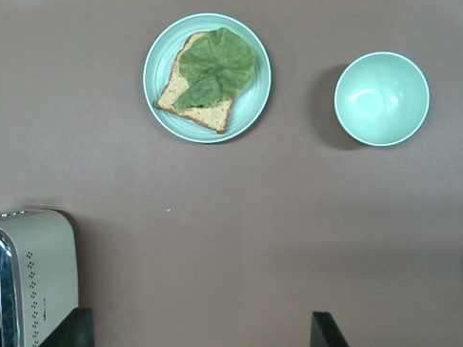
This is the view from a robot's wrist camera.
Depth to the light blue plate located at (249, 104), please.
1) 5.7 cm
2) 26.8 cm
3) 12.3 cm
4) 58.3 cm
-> 4)
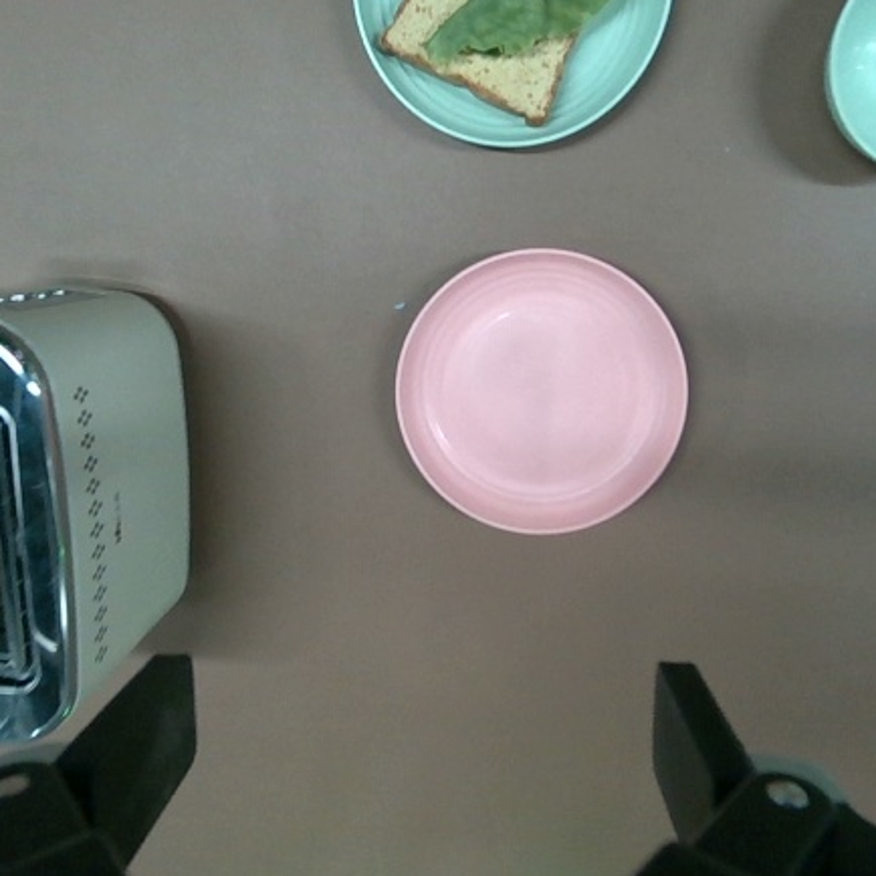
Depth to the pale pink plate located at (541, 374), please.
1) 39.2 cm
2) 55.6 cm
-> 2)
